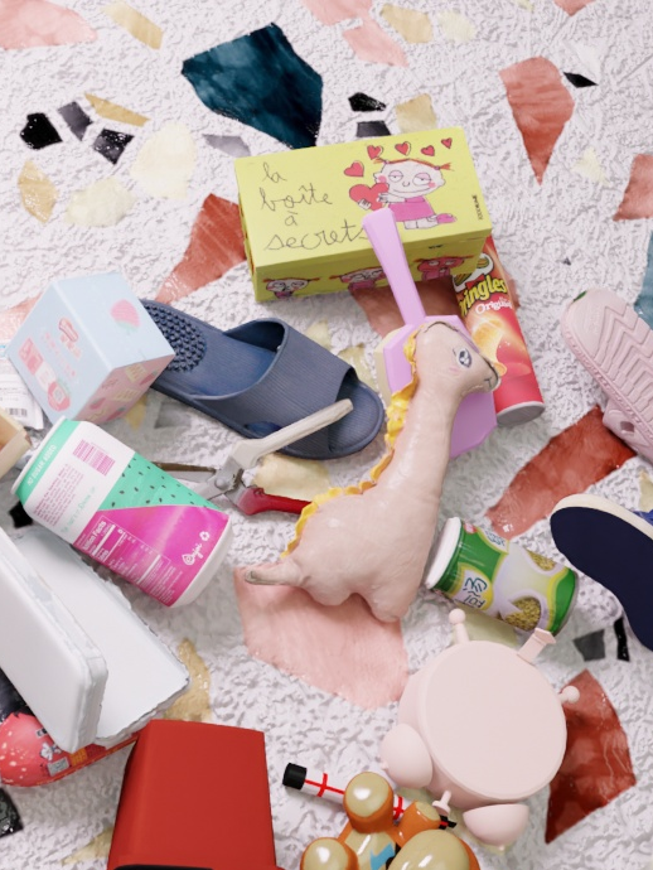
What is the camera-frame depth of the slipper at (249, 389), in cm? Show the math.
Edge pixels: (143, 303), (380, 428)
Actual size across the line of sight ≈ 23.6 cm
Size in the image = √((380 − 143)² + (428 − 303)²) = 268 px
Focal length ≈ 1160 px
Distance from the camera = focal length × actual size / size in the image = 1160 × 23.6 / 268 = 102.1 cm
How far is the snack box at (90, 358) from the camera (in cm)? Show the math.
Edge pixels: (47, 287), (129, 409)
Actual size across the line of sight ≈ 12.2 cm
Size in the image = √((129 − 47)² + (409 − 287)²) = 147 px
Distance from the camera = focal length × actual size / size in the image = 1160 × 12.2 / 147 = 96.3 cm
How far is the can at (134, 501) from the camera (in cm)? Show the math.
Edge pixels: (32, 453), (214, 573)
Actual size across the line of sight ≈ 17.3 cm
Size in the image = √((214 − 32)² + (573 − 453)²) = 218 px
Distance from the camera = focal length × actual size / size in the image = 1160 × 17.3 / 218 = 92.1 cm
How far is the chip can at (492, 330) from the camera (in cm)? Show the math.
Edge pixels: (478, 257), (534, 418)
Actual size across the line of sight ≈ 16.5 cm
Size in the image = √((534 − 478)² + (418 − 257)²) = 170 px
Distance from the camera = focal length × actual size / size in the image = 1160 × 16.5 / 170 = 112.6 cm
